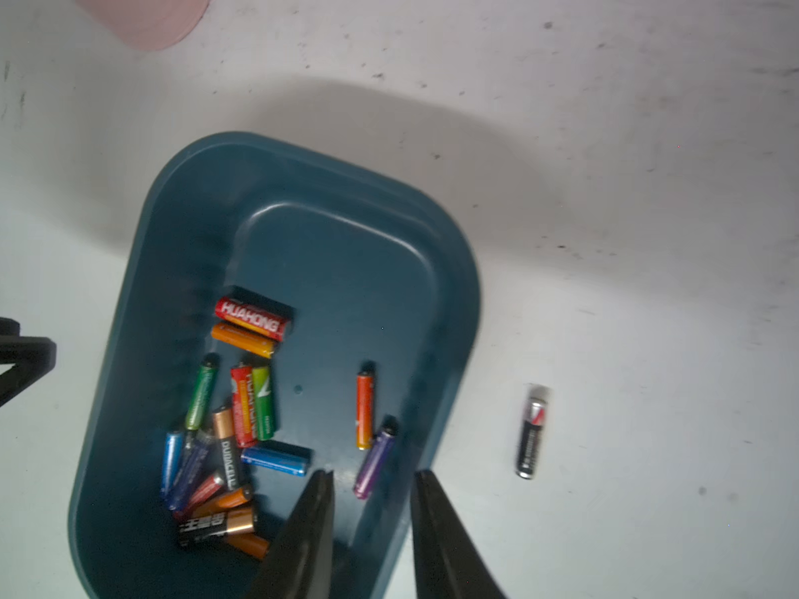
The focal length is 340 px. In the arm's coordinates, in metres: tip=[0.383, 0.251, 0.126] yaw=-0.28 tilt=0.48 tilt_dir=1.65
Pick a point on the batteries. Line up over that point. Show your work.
Batteries: pixel (243, 409)
Where the gripper would land: (397, 383)
Gap right in the picture ≈ -0.097 m
Gap up in the picture ≈ -0.018 m
Picture right, in the arm's axes = (cos(yaw), sin(yaw)) = (cos(-0.28), sin(-0.28)) = (0.961, -0.276)
Picture up, in the arm's axes = (-sin(yaw), cos(yaw)) = (0.276, 0.961)
Move = gap right × picture right + gap up × picture up = -0.097 × (0.961, -0.276) + (-0.018) × (0.276, 0.961) = (-0.098, 0.009) m
New position = tip + move = (0.383, 0.251) + (-0.098, 0.009) = (0.285, 0.260) m
Distance to move = √((-0.098)² + 0.009²) = 0.098 m
Lined up already (within 0.02 m)? 0.098 ≥ 0.02, so no
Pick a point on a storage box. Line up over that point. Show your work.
Storage box: pixel (350, 244)
Where the gripper would land: (397, 383)
Gap right in the picture ≈ -0.030 m
Gap up in the picture ≈ 0.079 m
Picture right, in the arm's axes = (cos(yaw), sin(yaw)) = (cos(-0.28), sin(-0.28)) = (0.961, -0.276)
Picture up, in the arm's axes = (-sin(yaw), cos(yaw)) = (0.276, 0.961)
Move = gap right × picture right + gap up × picture up = -0.030 × (0.961, -0.276) + 0.079 × (0.276, 0.961) = (-0.007, 0.084) m
New position = tip + move = (0.383, 0.251) + (-0.007, 0.084) = (0.376, 0.335) m
Distance to move = √((-0.007)² + 0.084²) = 0.084 m
Lined up already (within 0.02 m)? 0.084 ≥ 0.02, so no
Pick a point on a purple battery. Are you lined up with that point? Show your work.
Purple battery: pixel (374, 456)
Where the gripper would land: (397, 383)
Gap right in the picture ≈ -0.013 m
Gap up in the picture ≈ -0.041 m
Picture right, in the arm's axes = (cos(yaw), sin(yaw)) = (cos(-0.28), sin(-0.28)) = (0.961, -0.276)
Picture up, in the arm's axes = (-sin(yaw), cos(yaw)) = (0.276, 0.961)
Move = gap right × picture right + gap up × picture up = -0.013 × (0.961, -0.276) + (-0.041) × (0.276, 0.961) = (-0.024, -0.036) m
New position = tip + move = (0.383, 0.251) + (-0.024, -0.036) = (0.359, 0.215) m
Distance to move = √((-0.024)² + (-0.036)²) = 0.043 m
Lined up (within 0.02 m)? 0.043 ≥ 0.02, so no
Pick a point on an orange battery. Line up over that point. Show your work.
Orange battery: pixel (364, 409)
Where the gripper would land: (397, 383)
Gap right in the picture ≈ -0.020 m
Gap up in the picture ≈ -0.015 m
Picture right, in the arm's axes = (cos(yaw), sin(yaw)) = (cos(-0.28), sin(-0.28)) = (0.961, -0.276)
Picture up, in the arm's axes = (-sin(yaw), cos(yaw)) = (0.276, 0.961)
Move = gap right × picture right + gap up × picture up = -0.020 × (0.961, -0.276) + (-0.015) × (0.276, 0.961) = (-0.023, -0.009) m
New position = tip + move = (0.383, 0.251) + (-0.023, -0.009) = (0.360, 0.242) m
Distance to move = √((-0.023)² + (-0.009)²) = 0.025 m
Lined up already (within 0.02 m)? 0.025 ≥ 0.02, so no
